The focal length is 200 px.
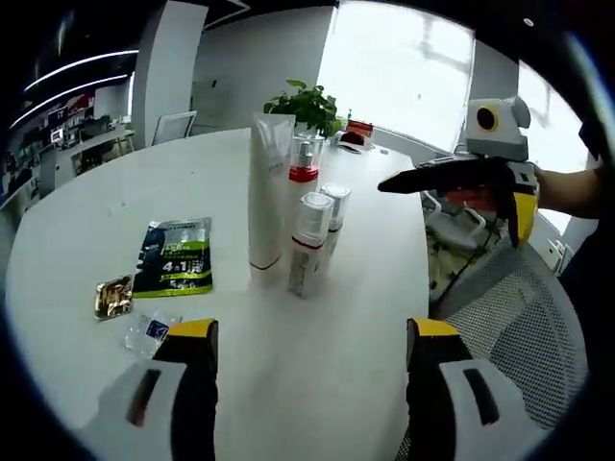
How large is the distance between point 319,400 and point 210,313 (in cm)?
14.4

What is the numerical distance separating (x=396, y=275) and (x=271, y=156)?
0.252 meters

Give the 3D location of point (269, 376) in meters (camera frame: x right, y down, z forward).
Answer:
(-0.039, 0.135, 0.150)

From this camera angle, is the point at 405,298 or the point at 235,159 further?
the point at 235,159

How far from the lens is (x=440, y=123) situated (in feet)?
5.711

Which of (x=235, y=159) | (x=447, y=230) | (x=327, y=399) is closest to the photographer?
(x=327, y=399)

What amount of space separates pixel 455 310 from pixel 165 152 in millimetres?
1007

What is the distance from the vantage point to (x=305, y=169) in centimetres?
21.3

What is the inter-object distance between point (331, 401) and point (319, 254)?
14.7 cm

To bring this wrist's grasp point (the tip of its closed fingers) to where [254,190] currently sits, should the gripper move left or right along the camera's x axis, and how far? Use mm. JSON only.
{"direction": "left", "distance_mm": 46}

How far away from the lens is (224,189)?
426 mm

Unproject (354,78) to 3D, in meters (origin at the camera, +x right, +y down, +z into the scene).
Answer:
(0.503, -1.811, 1.890)

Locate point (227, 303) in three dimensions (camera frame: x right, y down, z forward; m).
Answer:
(-0.097, 0.083, 0.207)

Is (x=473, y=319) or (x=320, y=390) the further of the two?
(x=473, y=319)

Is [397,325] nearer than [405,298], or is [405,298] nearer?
[397,325]

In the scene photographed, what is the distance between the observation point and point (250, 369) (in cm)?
15.1

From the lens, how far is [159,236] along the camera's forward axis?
10.24 inches

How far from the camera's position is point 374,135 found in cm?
213.5

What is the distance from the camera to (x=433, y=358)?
0.060 meters

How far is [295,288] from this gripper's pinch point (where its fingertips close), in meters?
0.104

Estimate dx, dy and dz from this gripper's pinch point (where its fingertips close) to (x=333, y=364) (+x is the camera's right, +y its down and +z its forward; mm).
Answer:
(24, 84, 46)

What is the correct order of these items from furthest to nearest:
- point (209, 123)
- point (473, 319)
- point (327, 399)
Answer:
1. point (209, 123)
2. point (473, 319)
3. point (327, 399)

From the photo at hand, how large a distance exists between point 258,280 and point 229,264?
5.4 centimetres

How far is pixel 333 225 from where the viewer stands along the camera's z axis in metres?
0.211

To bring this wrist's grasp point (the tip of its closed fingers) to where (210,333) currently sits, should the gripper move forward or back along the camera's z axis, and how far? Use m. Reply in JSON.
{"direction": "back", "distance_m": 0.044}

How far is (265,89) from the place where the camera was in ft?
7.482

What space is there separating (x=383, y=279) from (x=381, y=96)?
239.1cm
